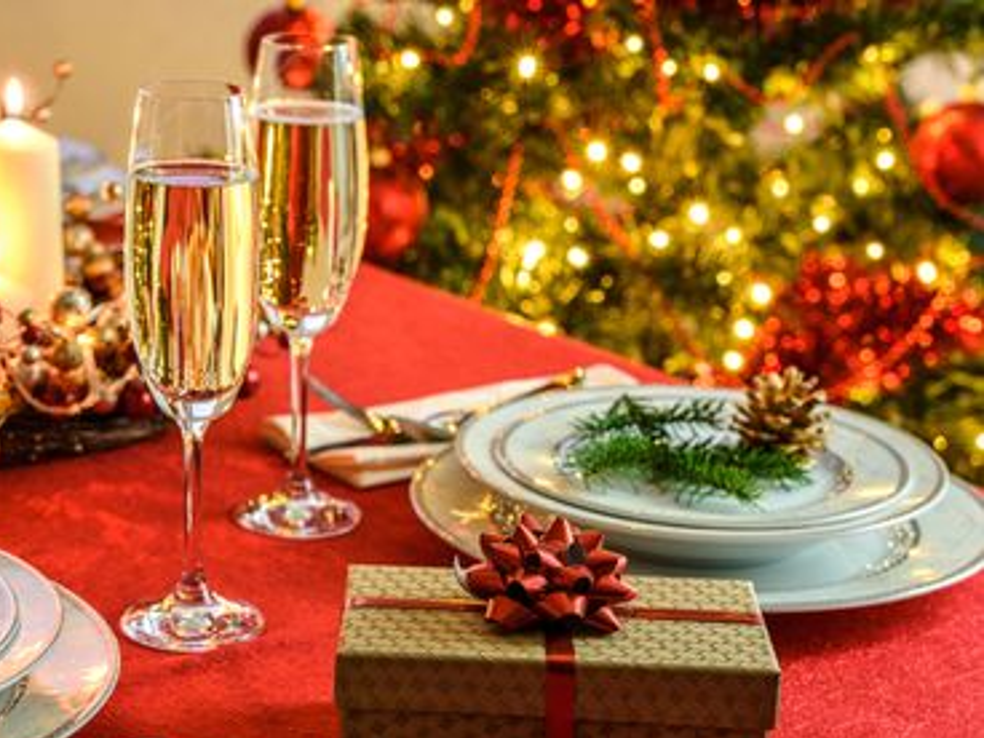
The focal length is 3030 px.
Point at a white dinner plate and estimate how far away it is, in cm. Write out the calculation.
Pixel: (701, 533)
Edge pixels: (466, 469), (931, 506)
Span in pixels = √((931 − 466)² + (506 − 469)²) = 466 px
Actual span ≈ 20.2 cm
Depth = focal length × actual span / span in pixels = 3030 × 20.2 / 466 = 131.3 cm
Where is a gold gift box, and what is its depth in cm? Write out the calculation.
Pixel: (498, 699)
Edge pixels: (338, 688), (776, 709)
Span in pixels = √((776 − 338)² + (709 − 688)²) = 439 px
Actual span ≈ 16.5 cm
Depth = focal length × actual span / span in pixels = 3030 × 16.5 / 439 = 113.9 cm
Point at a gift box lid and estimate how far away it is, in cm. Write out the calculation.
Pixel: (514, 661)
Edge pixels: (338, 651), (776, 667)
Span in pixels = √((776 − 338)² + (667 − 651)²) = 438 px
Actual span ≈ 16.4 cm
Depth = focal length × actual span / span in pixels = 3030 × 16.4 / 438 = 113.5 cm
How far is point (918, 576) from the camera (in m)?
1.326
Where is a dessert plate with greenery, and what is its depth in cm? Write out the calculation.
Pixel: (701, 426)
Edge pixels: (493, 442), (942, 485)
Span in pixels = √((942 − 493)² + (485 − 442)²) = 451 px
Actual span ≈ 20.7 cm
Depth = focal length × actual span / span in pixels = 3030 × 20.7 / 451 = 139.1 cm
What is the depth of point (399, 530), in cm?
143.7
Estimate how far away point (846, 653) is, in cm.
128.5
